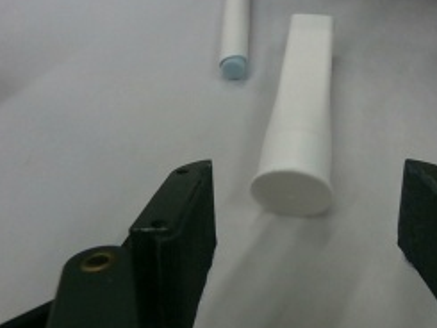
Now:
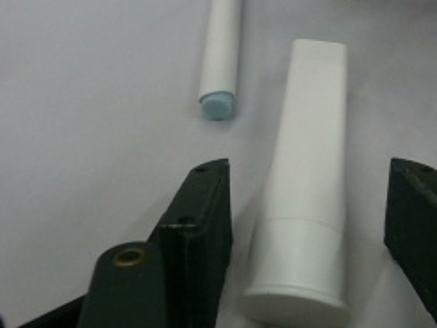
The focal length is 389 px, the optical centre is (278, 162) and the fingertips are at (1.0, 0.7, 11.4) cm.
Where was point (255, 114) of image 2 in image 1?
[264, 74]
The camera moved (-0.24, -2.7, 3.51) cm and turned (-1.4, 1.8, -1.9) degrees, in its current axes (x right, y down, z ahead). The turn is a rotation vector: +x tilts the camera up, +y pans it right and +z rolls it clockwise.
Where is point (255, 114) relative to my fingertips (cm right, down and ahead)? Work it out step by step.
Match in image 1: (264, 74)
Lens distortion: small
Corrected for the turn = (264, 74) rotated by (1.4, -1.8, 1.9) degrees = (255, 63)
Shift in y = 63 - 114 = -51 px
Pixels from centre = 63 - 162 = -99 px
Depth = (focal length × move down - pixels from centre × move ahead) / shift = (389 × (-2.7) - (-99) × 3.51) / (-51) = (-1050.3 - (-347.49)) / (-51) = -702.81 / (-51) = 13.8 cm
Right of the camera = (x - centre x) × depth / focal length = (255 - 278) × 13.8 / 389 = -0.8 cm
Down from the camera = (y - centre y) × depth / focal length = (114 - 162) × 13.8 / 389 = -1.7 cm
From the fingertips = (right, down, depth) - fingertips = (-0.8, -1.7, 13.8) - (1.0, 0.7, 11.4) = (-1.8, -2.4, 2.4) cm
Is that point where the fingertips would close? no
